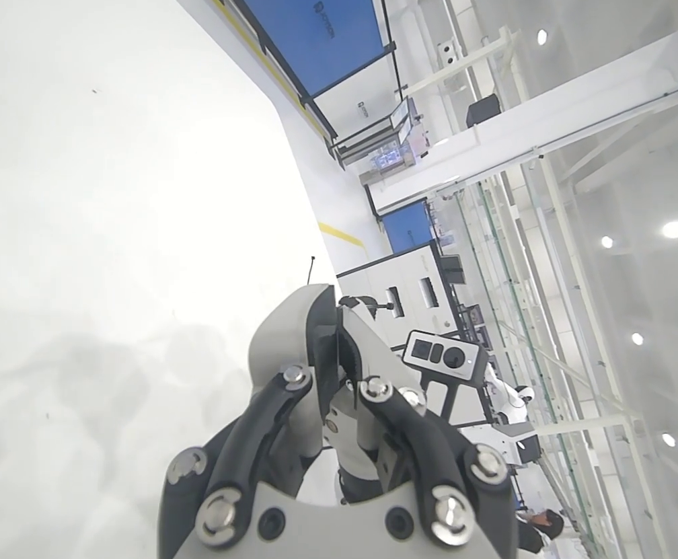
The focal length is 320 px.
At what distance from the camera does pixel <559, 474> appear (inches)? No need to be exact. about 160in
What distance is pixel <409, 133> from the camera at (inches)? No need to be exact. about 151in
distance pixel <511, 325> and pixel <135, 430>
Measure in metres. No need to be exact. about 5.19m
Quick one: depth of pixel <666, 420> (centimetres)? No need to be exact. about 315cm
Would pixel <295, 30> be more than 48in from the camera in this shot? yes
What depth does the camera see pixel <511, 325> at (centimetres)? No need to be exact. about 455cm
